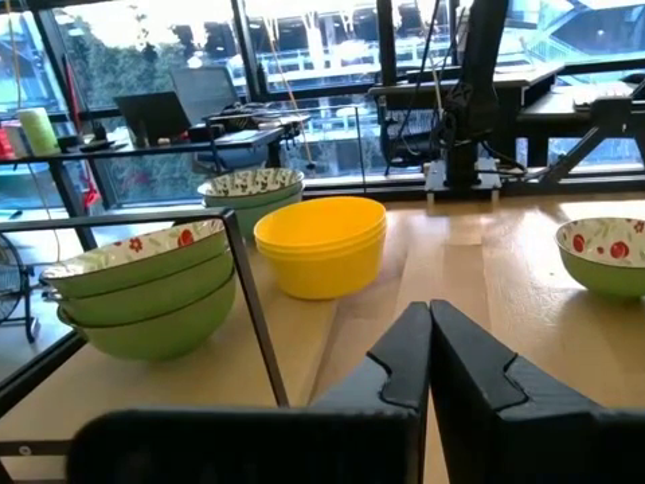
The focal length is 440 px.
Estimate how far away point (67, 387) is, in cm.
30.8
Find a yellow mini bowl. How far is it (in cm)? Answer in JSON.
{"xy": [315, 226], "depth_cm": 43.9}
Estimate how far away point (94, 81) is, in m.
3.241
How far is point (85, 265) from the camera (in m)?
0.311
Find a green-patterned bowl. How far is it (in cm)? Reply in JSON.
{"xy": [151, 340], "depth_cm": 27.7}
